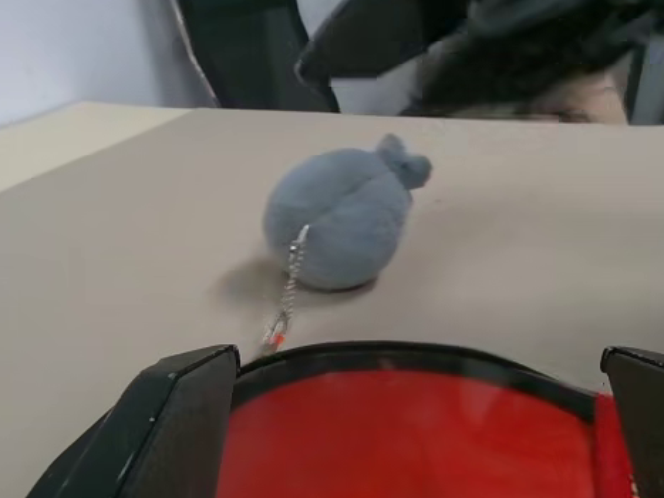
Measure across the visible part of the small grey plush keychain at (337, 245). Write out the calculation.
Physical size ~ 7.4 cm
Edges: (287, 177), (365, 284)
Size in the image = sqrt((365 - 287)**2 + (284 - 177)**2) = 132 px
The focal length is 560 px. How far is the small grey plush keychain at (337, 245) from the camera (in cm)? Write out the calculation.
Distance = focal length * physical size / size in the image = 560 * 7.4 / 132 = 31.4 cm
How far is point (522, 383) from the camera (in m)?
0.235
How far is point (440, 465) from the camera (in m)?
0.210
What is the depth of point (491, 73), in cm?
17.9
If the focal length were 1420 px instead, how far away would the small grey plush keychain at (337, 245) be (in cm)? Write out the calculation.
Distance = focal length * physical size / size in the image = 1420 * 7.4 / 132 = 79.6 cm
